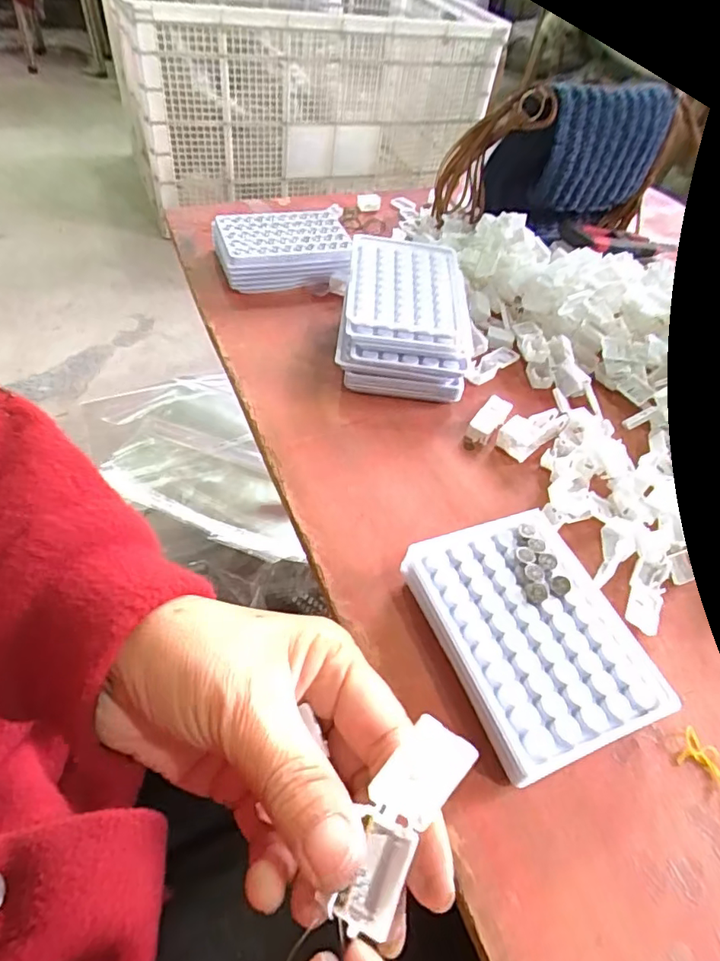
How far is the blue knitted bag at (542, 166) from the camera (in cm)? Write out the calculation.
Edge pixels: (448, 152), (662, 155)
Actual span ≈ 22.7 cm
Span in the image = sqrt((662 - 448)^2 + (155 - 152)^2) = 214 px
Focal length ≈ 550 px
Distance from the camera = focal length * actual span / span in the image = 550 * 22.7 / 214 = 58.3 cm
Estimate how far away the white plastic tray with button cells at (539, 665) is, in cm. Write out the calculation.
Edge pixels: (479, 524), (600, 749)
Actual span ≈ 14.0 cm
Span in the image = sqrt((600 - 479)^2 + (749 - 524)^2) = 255 px
Distance from the camera = focal length * actual span / span in the image = 550 * 14.0 / 255 = 30.2 cm
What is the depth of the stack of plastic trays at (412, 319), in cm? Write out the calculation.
Edge pixels: (404, 240), (404, 398)
Actual span ≈ 13.4 cm
Span in the image = 398 - 240 = 158 px
Distance from the camera = focal length * actual span / span in the image = 550 * 13.4 / 158 = 46.6 cm
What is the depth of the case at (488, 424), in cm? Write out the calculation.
Edge pixels: (504, 399), (466, 445)
Actual span ≈ 4.7 cm
Span in the image = sqrt((504 - 466)^2 + (445 - 399)^2) = 60 px
Distance from the camera = focal length * actual span / span in the image = 550 * 4.7 / 60 = 43.1 cm
